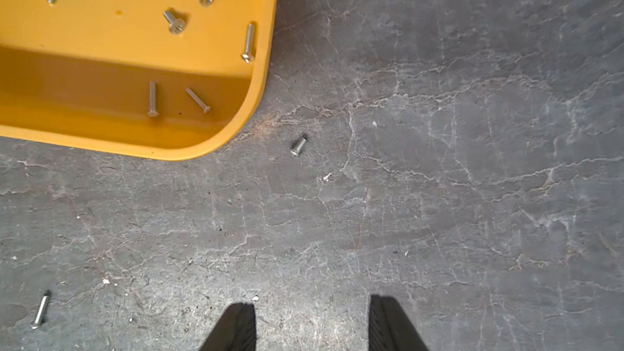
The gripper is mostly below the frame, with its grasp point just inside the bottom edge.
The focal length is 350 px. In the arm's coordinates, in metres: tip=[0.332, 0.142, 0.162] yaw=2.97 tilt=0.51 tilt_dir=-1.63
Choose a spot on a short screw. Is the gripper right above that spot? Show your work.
Short screw: pixel (297, 145)
Going straight down, the gripper lands at: (326, 217)
Error right in the image ≈ -0.021 m
Error up in the image ≈ 0.047 m
Image right, in the arm's axes = (cos(yaw), sin(yaw)) = (cos(2.97), sin(2.97)) = (-0.985, 0.171)
Image up, in the arm's axes = (-sin(yaw), cos(yaw)) = (-0.171, -0.985)
Move = error right × image right + error up × image up = -0.021 × (-0.985, 0.171) + 0.047 × (-0.171, -0.985) = (0.013, -0.050) m
Target = tip + move = (0.332, 0.142) + (0.013, -0.050) = (0.345, 0.092) m
Distance to move = √(0.013² + (-0.050)²) = 0.052 m
Lined up (within 0.02 m)? 0.052 ≥ 0.02, so no
